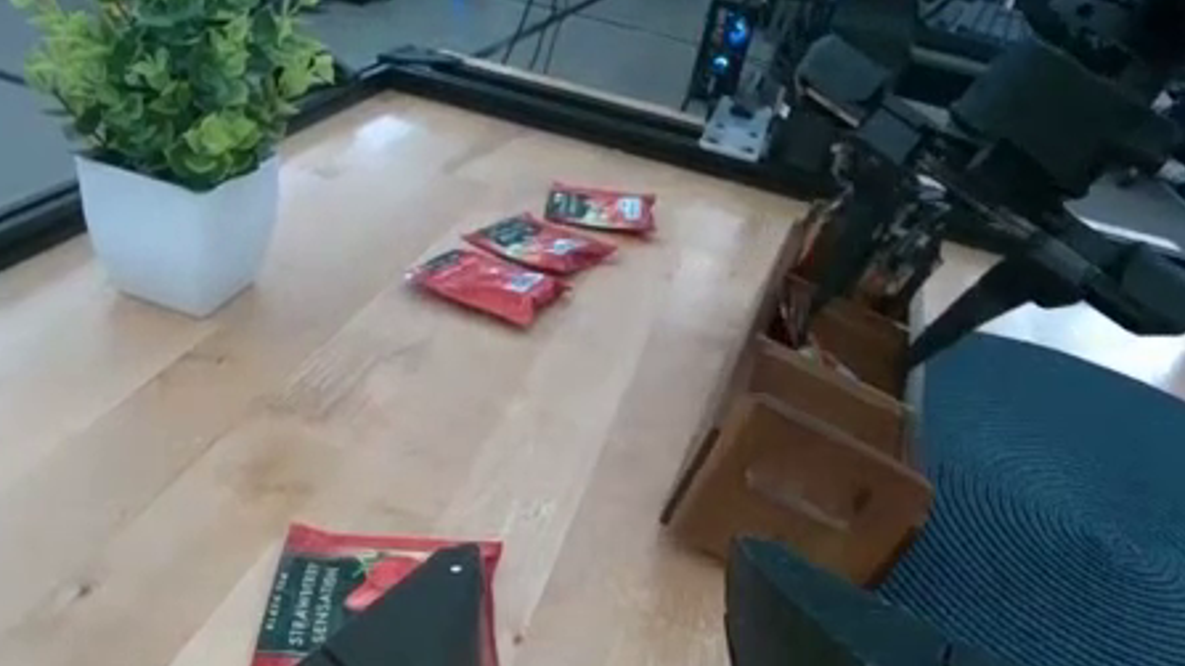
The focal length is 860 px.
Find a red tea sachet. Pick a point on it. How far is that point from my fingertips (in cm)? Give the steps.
Where the fingertips would meet: at (598, 562), depth ≈ 11.0 cm
Red tea sachet: at (597, 208), depth ≈ 60.1 cm
Ahead = object depth - fingertip depth = 60.1 - 11.0 = 49.1 cm
Right of the fingertips ≈ 4.5 cm
Down from the fingertips ≈ -16.1 cm
Distance = √(ahead² + right² + down²) = √(49.1² + 4.5² + (-16.1)²) = 51.9 cm
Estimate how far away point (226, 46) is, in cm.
32.7
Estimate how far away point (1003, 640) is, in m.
0.317
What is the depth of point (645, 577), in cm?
32.2
